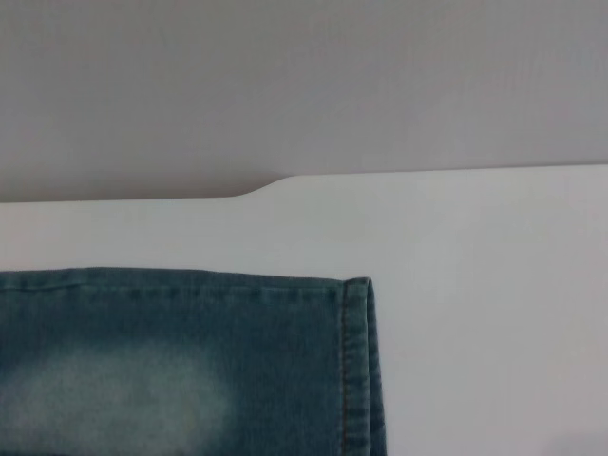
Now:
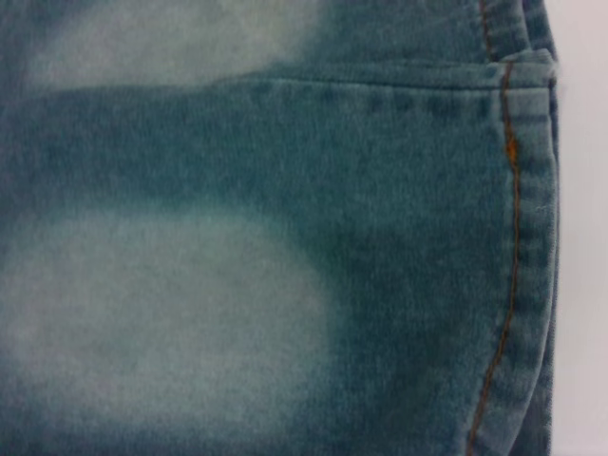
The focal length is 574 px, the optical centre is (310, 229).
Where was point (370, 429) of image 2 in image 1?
out of view
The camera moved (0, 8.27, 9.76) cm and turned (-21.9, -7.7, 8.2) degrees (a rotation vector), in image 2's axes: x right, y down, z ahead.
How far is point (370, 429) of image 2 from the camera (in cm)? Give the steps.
In image 1: out of view, so can't triangulate
Estimated depth ≈ 21.5 cm
